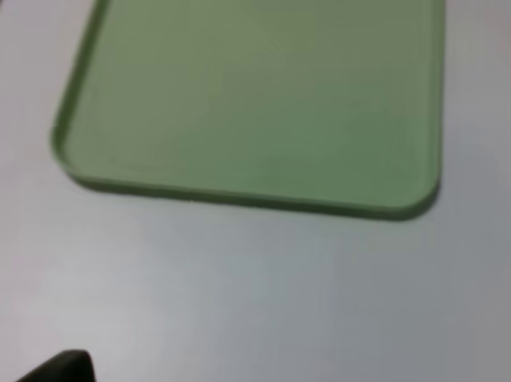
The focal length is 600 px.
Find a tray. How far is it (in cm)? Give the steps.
Location: (258, 110)
Opposite edges: (63, 100), (441, 110)
Span in pixels = sqrt((441 - 63)^2 + (110 - 100)^2) = 378 px
Physical span ≈ 26.8 cm
Distance from the camera = focal length * physical span / span in pixels = 600 * 26.8 / 378 = 42.5 cm
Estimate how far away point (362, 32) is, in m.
0.467
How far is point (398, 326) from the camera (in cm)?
37.8
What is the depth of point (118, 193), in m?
0.402
